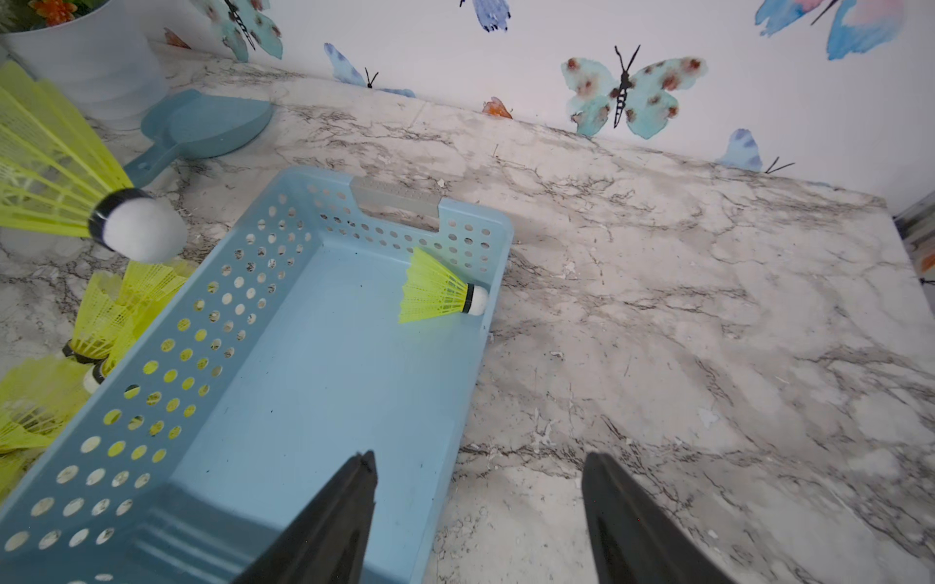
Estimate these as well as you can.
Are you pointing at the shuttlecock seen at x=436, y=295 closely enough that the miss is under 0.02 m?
no

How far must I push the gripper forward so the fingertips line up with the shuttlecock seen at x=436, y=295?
0.183 m

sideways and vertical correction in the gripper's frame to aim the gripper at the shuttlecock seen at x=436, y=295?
0.030 m left, 0.039 m down

